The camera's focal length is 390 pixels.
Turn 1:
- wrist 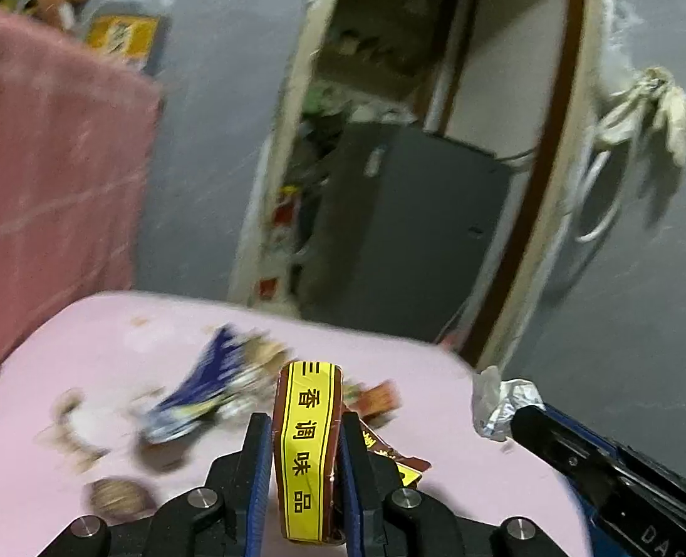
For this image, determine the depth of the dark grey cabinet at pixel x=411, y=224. 120.9 cm
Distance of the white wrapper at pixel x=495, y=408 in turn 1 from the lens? 16.5 cm
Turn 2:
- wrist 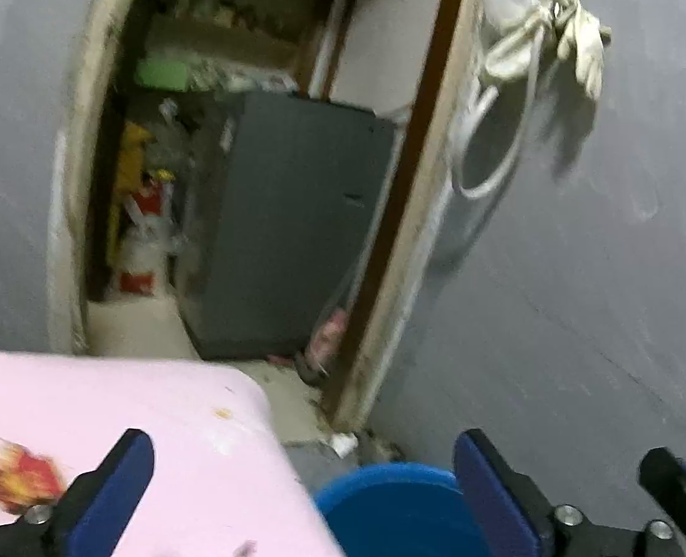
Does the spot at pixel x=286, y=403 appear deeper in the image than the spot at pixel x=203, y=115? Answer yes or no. no
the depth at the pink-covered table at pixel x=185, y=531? 16.9 cm
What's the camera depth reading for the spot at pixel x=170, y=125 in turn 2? 138.3 cm
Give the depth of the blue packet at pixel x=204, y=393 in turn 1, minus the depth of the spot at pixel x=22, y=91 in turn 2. -16.3 cm
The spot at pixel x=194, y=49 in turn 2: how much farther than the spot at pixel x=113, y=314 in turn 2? 25.0 cm
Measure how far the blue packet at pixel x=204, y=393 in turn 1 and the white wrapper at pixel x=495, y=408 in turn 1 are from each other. 17.3 cm
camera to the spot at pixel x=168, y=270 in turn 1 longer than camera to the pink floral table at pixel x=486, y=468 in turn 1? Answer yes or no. yes
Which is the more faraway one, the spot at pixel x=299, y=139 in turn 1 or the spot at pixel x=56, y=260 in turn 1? the spot at pixel x=299, y=139 in turn 1
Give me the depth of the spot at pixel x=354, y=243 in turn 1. 124.4 cm
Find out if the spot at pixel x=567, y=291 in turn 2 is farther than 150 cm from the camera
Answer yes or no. no
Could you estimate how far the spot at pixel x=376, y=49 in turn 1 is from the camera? 182.2 cm
